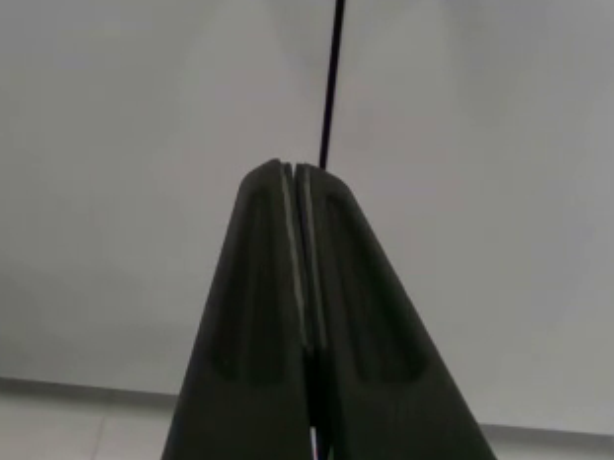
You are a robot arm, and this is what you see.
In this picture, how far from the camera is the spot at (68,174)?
39 centimeters.
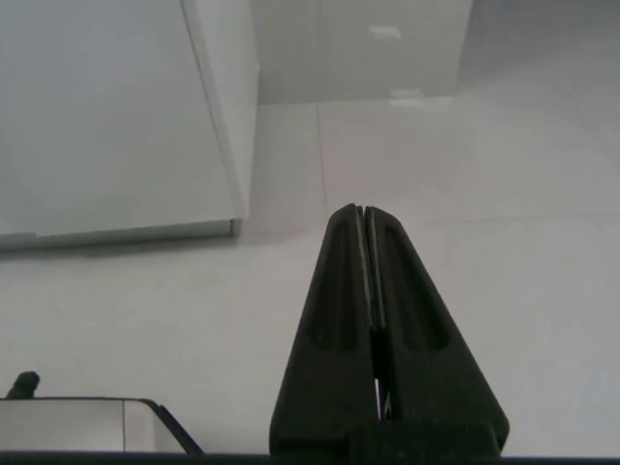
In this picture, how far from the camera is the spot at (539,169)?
100 centimeters.
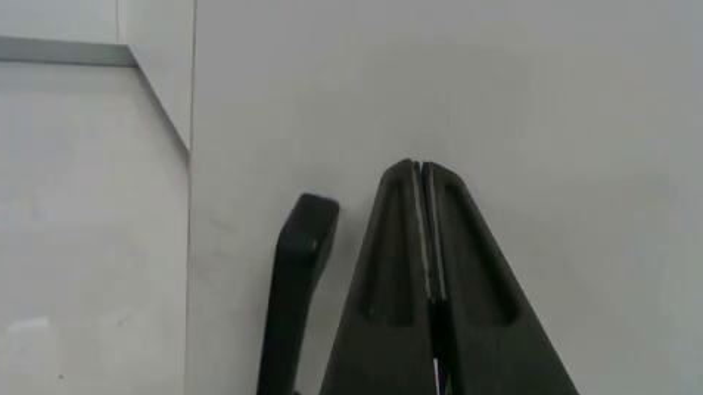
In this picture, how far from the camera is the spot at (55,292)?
92 centimeters.
